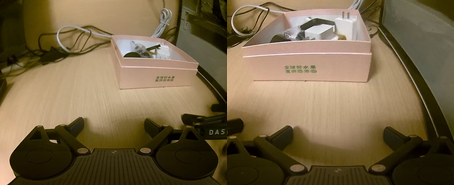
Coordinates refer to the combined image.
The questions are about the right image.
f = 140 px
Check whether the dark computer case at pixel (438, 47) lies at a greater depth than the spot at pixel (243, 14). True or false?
false
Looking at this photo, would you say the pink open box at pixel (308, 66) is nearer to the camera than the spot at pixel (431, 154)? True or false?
false
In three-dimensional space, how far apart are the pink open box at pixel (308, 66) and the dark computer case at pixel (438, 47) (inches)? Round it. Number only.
7
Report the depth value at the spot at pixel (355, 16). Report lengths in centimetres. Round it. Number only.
31
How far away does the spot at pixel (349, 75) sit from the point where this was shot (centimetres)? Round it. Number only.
20
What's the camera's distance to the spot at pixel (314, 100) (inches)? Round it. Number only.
7
